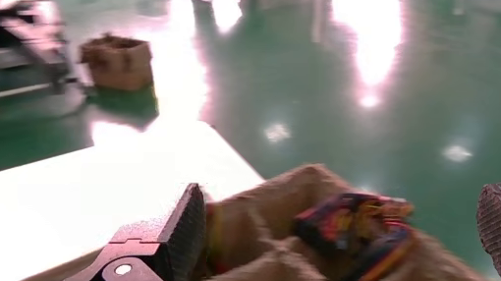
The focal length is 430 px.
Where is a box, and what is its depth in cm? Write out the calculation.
Pixel: (116, 57)
Opposite edges: (86, 64), (150, 60)
Apparent size = √((150 − 86)² + (64 − 60)²) = 64 px
Actual size ≈ 44.0 cm
Depth = focal length × actual size / apparent size = 430 × 44.0 / 64 = 295.6 cm
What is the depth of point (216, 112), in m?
2.64
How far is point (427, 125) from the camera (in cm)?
254.4
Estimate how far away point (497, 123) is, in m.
2.58
